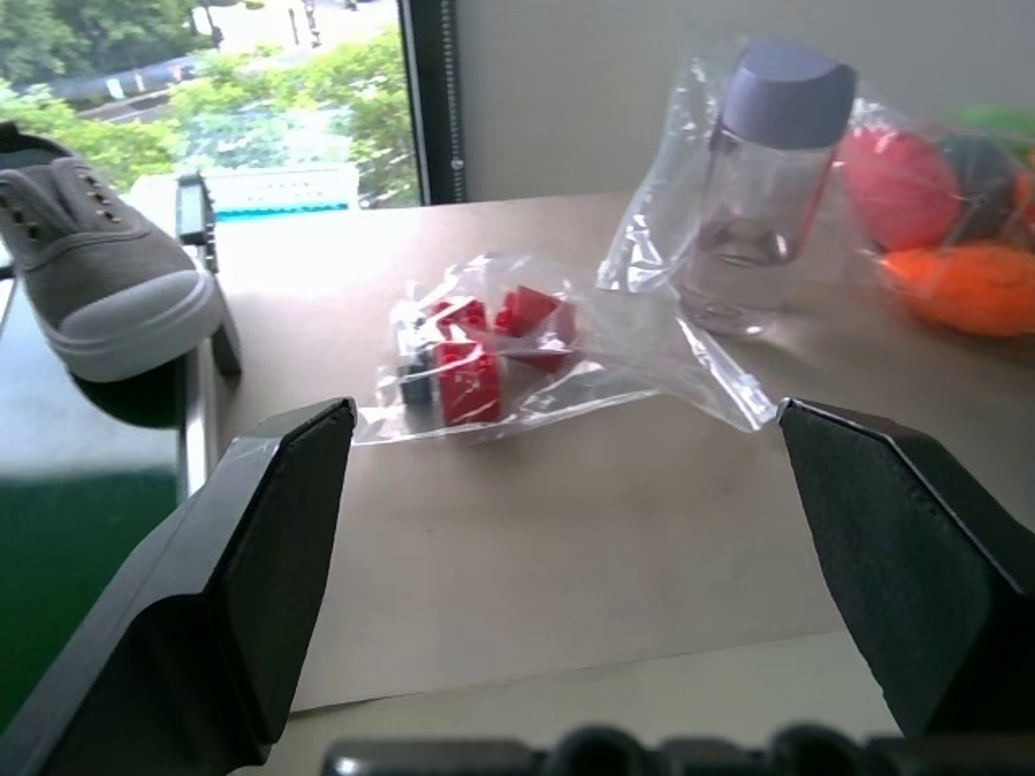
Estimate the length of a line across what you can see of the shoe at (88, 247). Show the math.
Physical size ≈ 6.3 cm
Edge pixels: (34, 305), (128, 205)
Size in the image = √((128 - 34)² + (305 - 205)²) = 137 px
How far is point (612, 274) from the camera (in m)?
0.38
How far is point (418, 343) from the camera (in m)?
0.34
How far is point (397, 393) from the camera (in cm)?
34.1
